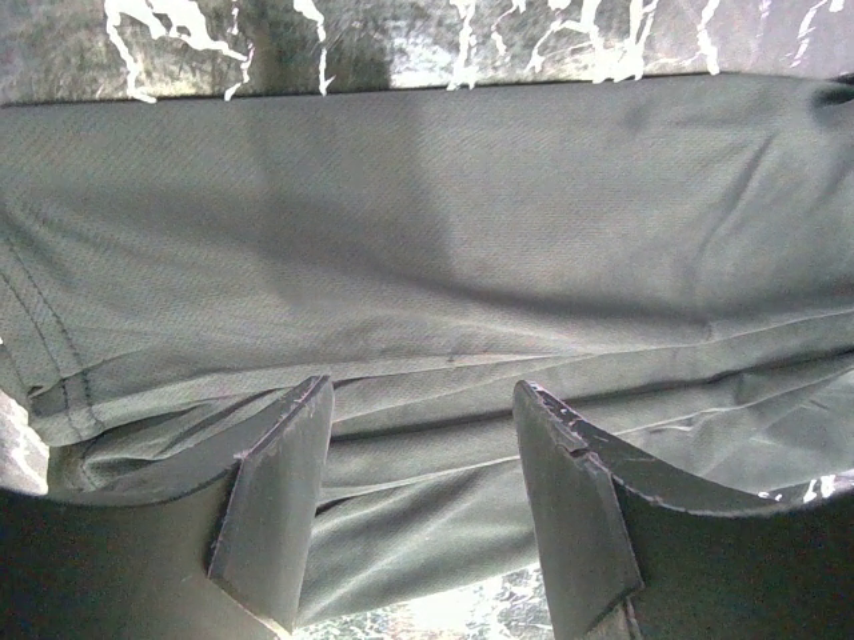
the black cloth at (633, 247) distance from fingertips: 0.113 m
